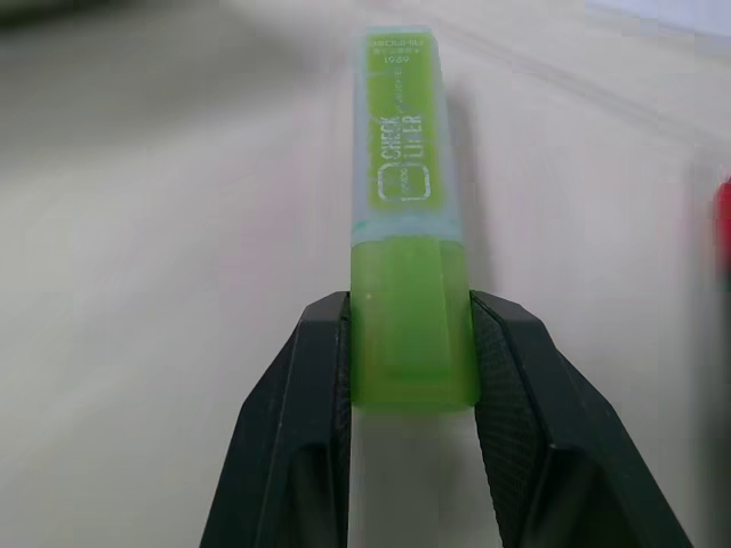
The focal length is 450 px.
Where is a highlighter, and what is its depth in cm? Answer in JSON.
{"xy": [408, 218], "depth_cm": 9.6}
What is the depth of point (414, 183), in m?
0.10
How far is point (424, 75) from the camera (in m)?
0.12
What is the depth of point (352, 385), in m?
0.08
